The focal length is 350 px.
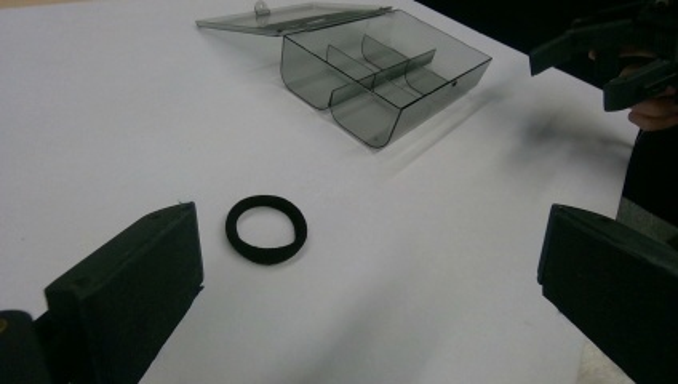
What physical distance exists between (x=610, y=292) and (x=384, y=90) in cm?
29.3

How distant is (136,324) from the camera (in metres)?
0.064

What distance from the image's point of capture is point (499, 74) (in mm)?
443

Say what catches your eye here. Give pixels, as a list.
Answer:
- clear grey compartment box (384, 76)
- small black ring (266, 229)

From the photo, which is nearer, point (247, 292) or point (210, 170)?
point (247, 292)

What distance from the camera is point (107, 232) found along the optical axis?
0.187 meters

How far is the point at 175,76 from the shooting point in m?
0.293

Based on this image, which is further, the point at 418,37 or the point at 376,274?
the point at 418,37

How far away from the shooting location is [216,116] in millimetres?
270

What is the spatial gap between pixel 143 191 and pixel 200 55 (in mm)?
171

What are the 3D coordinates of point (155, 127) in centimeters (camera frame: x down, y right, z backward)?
(-4.7, -13.1, -24.8)

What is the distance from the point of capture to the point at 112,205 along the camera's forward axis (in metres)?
0.199

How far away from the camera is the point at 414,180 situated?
0.272m

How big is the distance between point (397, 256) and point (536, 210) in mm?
139

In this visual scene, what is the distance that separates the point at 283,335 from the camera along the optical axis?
0.565 feet

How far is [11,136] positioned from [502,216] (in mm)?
337

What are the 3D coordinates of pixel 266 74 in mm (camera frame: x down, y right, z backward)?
(-111, -68, -325)

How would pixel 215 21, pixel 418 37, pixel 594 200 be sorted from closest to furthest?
pixel 594 200 < pixel 215 21 < pixel 418 37
